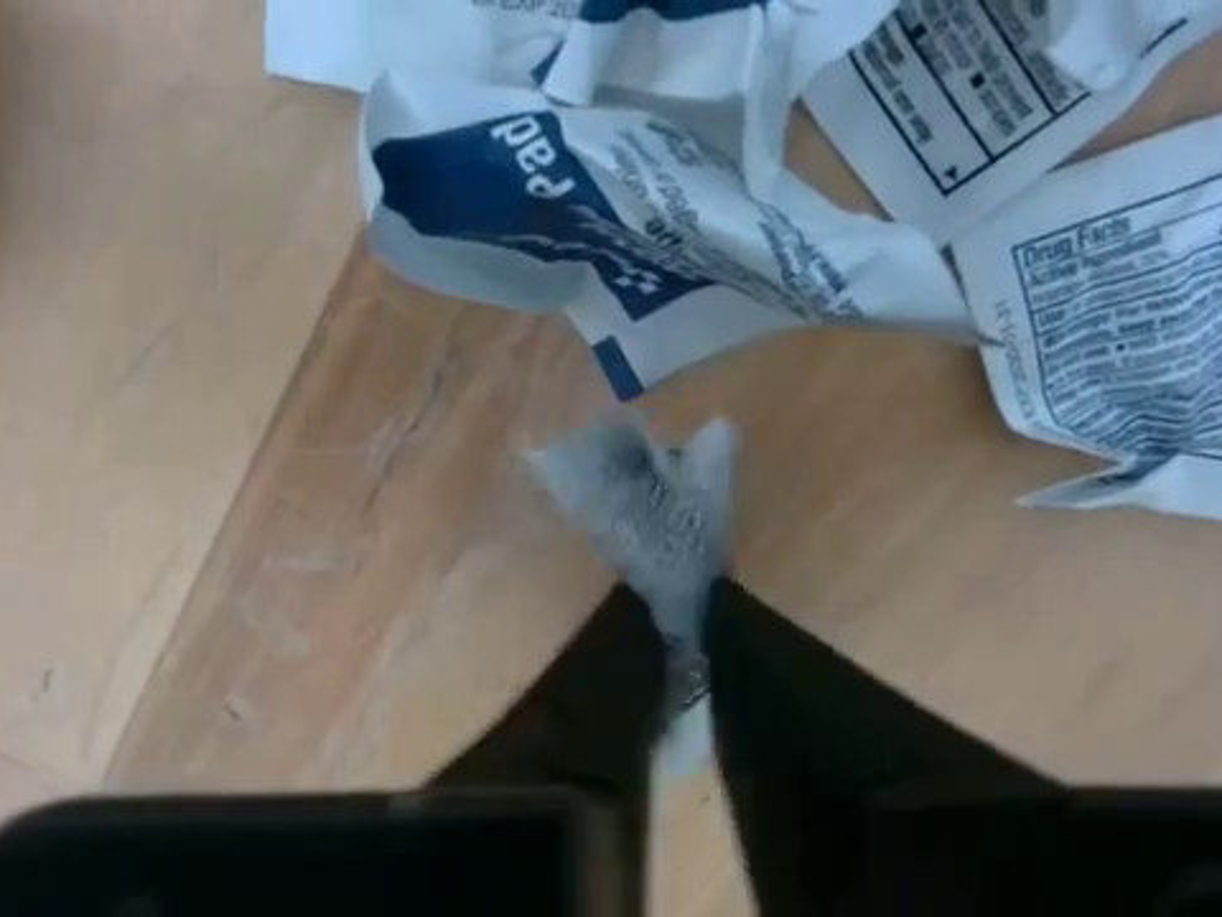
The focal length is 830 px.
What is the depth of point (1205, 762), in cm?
11.1
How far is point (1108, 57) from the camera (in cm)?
7.0
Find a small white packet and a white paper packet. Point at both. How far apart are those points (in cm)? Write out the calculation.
Small white packet: pixel (630, 49), depth ≈ 7.2 cm
White paper packet: pixel (1185, 276), depth ≈ 8.0 cm
Difference across the image ≈ 5.7 cm
Depth difference = 8.0 − 7.2 = 0.8 cm
Straight-line distance = √(difference across the image² + depth difference²) = √(5.7² + 0.8²) = 5.8 cm
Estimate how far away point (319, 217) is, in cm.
8.1
